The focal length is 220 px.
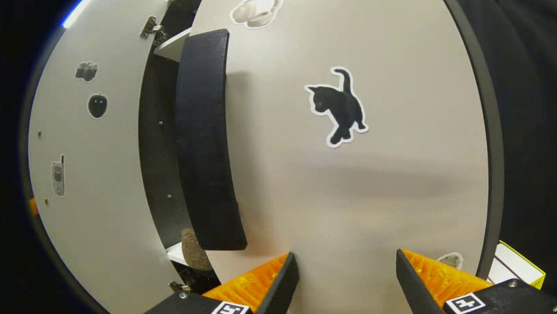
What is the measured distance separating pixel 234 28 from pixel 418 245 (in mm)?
232

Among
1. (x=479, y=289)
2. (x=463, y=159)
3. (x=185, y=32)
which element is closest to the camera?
(x=479, y=289)

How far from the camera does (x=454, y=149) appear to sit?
0.112 m

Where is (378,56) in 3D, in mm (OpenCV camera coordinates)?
(62, -77, 120)

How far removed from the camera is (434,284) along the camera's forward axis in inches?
2.86

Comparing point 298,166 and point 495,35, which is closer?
point 298,166

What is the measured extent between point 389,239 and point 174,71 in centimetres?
57.9

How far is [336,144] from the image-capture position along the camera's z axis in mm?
130

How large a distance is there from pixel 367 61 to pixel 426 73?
0.143ft

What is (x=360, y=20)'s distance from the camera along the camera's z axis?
0.396 feet

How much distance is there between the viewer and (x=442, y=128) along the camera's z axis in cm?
11.3

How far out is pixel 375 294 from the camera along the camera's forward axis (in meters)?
0.130

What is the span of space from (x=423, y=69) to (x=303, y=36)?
0.088 m

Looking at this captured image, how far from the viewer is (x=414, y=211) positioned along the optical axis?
0.397 feet

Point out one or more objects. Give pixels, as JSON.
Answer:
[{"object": "yellow-edged box", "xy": [518, 269]}, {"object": "shoe", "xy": [196, 252]}]

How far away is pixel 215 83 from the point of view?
0.121 metres

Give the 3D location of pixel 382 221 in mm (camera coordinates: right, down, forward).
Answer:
(66, 50, 126)

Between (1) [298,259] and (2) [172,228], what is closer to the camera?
(1) [298,259]
